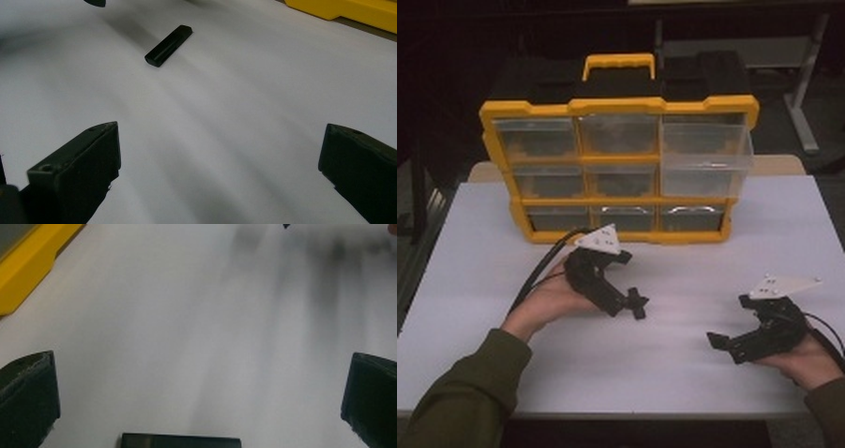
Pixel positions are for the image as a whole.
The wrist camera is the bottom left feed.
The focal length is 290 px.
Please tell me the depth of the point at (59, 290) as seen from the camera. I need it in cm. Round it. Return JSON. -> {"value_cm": 20}
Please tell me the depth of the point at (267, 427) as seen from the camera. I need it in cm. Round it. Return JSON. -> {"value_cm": 17}
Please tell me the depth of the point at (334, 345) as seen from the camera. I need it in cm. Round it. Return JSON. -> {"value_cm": 21}
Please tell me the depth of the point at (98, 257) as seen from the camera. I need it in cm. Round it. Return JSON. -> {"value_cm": 23}
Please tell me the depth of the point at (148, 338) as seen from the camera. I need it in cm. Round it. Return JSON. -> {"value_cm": 19}
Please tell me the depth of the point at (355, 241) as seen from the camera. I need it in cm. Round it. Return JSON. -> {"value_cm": 30}
